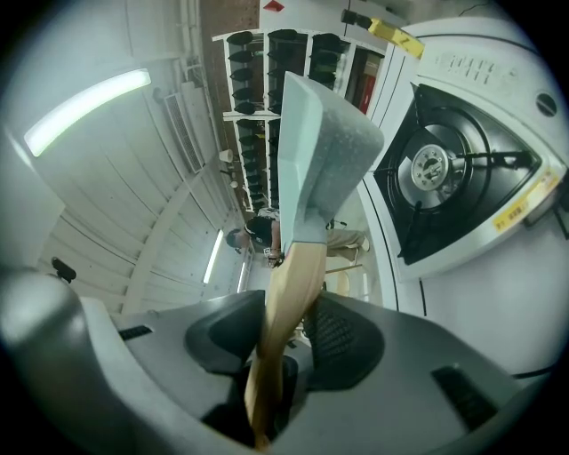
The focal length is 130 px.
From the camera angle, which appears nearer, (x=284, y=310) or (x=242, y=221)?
(x=284, y=310)

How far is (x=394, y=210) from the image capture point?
7.56 inches

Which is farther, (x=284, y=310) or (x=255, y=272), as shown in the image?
(x=255, y=272)

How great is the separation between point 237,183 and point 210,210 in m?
1.003

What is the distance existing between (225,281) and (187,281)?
6.340 ft

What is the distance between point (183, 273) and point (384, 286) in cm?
288.6

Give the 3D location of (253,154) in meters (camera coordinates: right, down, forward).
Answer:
(-0.467, -1.069, 1.821)

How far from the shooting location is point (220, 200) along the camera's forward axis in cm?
333.5

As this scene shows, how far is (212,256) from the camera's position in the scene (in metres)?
2.428

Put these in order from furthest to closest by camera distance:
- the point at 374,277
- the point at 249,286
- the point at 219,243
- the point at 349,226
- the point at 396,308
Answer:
the point at 249,286, the point at 219,243, the point at 349,226, the point at 374,277, the point at 396,308

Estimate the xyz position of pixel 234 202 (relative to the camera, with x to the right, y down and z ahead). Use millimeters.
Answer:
(-1446, -680, 3624)

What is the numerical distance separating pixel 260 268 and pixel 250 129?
3886 millimetres

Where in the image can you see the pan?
[324, 151]

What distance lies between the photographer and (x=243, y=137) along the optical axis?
1564 mm

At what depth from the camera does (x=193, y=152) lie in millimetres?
1654

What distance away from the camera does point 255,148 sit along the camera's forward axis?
176.9 cm

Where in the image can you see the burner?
[436, 168]

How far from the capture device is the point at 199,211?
2.463 metres

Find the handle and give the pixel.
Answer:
(290, 284)

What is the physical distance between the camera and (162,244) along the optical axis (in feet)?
5.184
